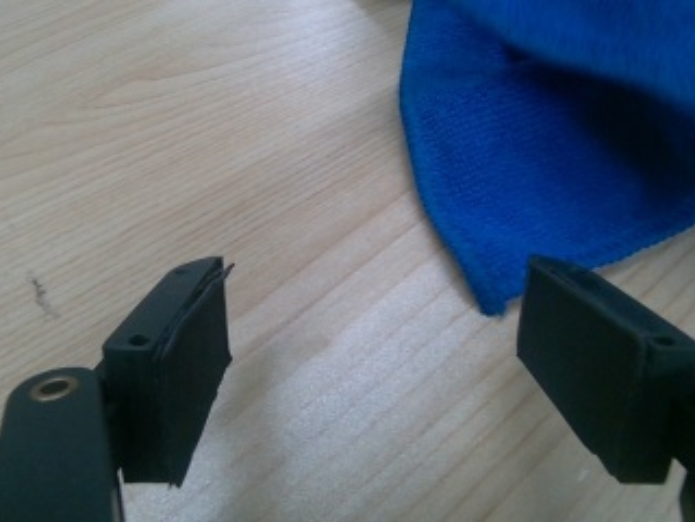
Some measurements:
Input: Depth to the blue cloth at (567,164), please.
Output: roughly 148 mm
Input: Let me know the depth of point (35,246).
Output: roughly 136 mm
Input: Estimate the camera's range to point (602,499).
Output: roughly 105 mm
